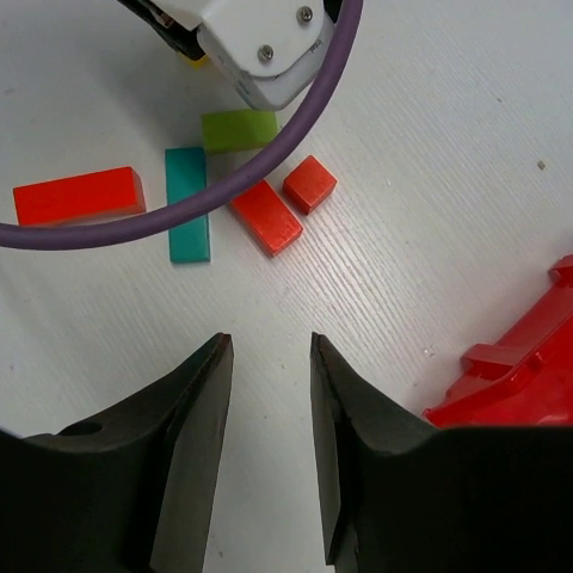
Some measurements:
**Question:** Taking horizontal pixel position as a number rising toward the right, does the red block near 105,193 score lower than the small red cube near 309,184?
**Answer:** Yes.

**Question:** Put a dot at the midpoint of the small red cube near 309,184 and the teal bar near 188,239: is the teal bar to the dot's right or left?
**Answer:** Left.

